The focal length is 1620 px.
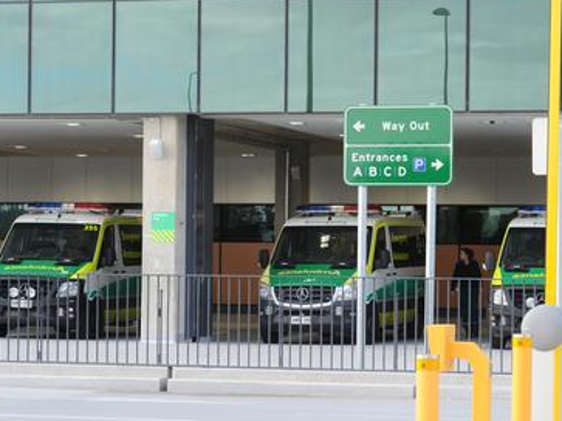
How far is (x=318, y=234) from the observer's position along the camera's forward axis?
28549 millimetres

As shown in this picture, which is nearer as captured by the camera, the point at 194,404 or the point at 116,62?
the point at 194,404

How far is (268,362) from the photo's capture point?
2209cm

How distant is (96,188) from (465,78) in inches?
696

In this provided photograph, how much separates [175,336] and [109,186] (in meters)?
18.1

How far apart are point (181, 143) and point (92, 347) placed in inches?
179

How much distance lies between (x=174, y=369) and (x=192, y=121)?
6972mm

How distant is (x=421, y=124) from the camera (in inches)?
867

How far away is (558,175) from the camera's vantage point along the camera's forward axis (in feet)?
45.5

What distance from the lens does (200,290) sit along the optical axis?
25611mm

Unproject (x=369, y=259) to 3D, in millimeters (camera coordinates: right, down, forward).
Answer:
(1531, 846, 28190)

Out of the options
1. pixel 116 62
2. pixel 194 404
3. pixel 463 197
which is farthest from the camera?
pixel 463 197

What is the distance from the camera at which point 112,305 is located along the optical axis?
89.4 feet

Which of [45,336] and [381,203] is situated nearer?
[45,336]

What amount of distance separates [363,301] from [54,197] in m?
22.1

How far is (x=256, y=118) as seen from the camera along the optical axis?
28.1 metres

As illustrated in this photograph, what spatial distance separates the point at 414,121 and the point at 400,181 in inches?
33.7

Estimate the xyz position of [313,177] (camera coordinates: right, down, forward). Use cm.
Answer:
(82, -84, 4076)

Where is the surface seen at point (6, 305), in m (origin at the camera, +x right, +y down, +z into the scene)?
(-4.45, 1.55, 26.31)

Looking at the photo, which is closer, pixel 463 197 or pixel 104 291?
pixel 104 291

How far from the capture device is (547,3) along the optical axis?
84.5 ft

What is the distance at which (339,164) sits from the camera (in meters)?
40.2

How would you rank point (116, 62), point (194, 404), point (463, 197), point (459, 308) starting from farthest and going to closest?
1. point (463, 197)
2. point (116, 62)
3. point (459, 308)
4. point (194, 404)
